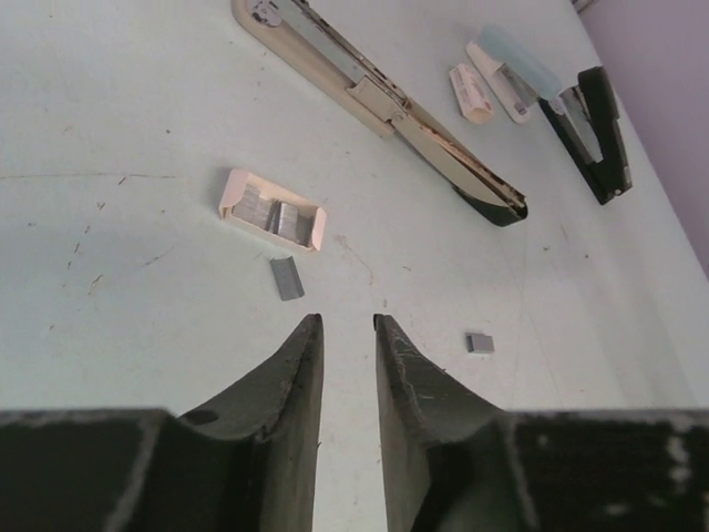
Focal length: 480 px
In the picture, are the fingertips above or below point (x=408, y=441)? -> above
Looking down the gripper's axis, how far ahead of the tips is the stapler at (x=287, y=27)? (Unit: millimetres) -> 281
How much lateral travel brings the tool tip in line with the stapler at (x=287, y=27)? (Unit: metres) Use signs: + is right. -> -0.047
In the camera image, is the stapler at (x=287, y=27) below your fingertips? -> no
